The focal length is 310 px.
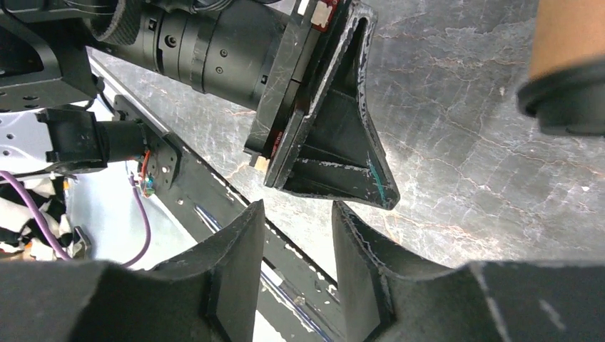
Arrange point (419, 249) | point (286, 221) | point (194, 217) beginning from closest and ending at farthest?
point (419, 249), point (286, 221), point (194, 217)

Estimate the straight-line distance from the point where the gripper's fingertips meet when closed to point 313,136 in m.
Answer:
0.04

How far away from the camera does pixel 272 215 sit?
358 mm

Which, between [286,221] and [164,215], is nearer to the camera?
[286,221]

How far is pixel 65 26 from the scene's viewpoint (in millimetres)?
150

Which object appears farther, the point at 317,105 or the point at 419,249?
the point at 419,249

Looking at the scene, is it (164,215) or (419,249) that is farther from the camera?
(164,215)

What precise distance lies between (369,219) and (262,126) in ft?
0.55

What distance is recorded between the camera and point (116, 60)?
0.52 meters

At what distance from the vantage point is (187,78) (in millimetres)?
164

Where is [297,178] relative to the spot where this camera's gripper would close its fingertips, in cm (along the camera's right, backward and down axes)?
(-0.1, -2.7, -1.3)

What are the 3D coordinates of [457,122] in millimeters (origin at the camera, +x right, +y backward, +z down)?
(117, -230, -37)

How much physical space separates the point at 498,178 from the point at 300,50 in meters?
0.17

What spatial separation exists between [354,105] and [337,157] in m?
0.03

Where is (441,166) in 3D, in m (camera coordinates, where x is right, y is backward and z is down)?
(0.110, -0.242, -0.004)

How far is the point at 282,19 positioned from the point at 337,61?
0.05 m

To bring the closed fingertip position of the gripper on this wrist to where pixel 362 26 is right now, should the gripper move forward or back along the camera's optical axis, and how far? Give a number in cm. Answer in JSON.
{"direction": "back", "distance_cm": 2.2}

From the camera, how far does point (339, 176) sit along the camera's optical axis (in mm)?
179

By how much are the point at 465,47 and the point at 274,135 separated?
0.16 m

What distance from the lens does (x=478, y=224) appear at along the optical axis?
0.761 feet

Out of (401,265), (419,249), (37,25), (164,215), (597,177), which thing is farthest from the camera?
(164,215)

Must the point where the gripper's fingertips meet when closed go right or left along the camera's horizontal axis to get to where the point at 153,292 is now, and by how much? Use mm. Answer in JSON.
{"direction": "left", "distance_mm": 19}

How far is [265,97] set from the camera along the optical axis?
0.494 ft

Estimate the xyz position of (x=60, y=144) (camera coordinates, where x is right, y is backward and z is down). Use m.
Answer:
(-0.292, -0.371, -0.033)

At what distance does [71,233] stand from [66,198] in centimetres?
8.9

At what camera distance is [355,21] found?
12.2 centimetres

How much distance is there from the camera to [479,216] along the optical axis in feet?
0.76
